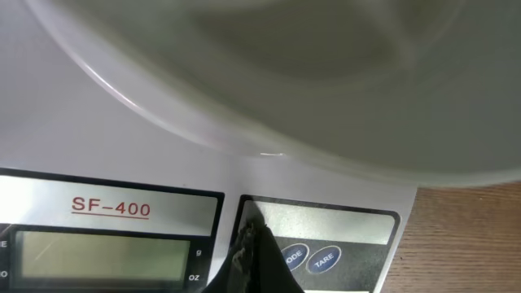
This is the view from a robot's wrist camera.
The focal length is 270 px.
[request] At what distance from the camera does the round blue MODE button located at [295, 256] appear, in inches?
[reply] Looks like 4.1 inches.
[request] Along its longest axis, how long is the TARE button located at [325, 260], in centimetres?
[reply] Estimated 1.5 centimetres.
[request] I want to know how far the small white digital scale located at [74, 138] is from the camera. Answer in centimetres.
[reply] Approximately 7.6 centimetres.
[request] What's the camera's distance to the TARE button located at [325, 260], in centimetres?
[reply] Its depth is about 10.7 centimetres.
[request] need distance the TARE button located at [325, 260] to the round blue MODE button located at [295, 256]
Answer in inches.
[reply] Straight line: 0.5 inches.
